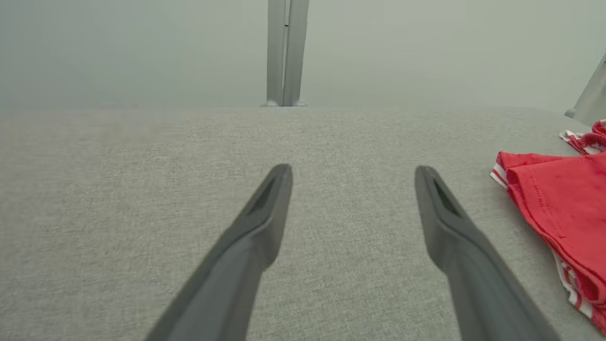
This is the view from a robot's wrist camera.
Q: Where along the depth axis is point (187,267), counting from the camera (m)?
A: 0.198 meters
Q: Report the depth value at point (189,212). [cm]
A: 23.3 centimeters
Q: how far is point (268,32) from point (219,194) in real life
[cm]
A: 47.9 centimeters
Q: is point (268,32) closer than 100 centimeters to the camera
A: yes
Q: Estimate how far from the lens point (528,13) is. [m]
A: 0.700 meters
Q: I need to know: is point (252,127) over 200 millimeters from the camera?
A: yes
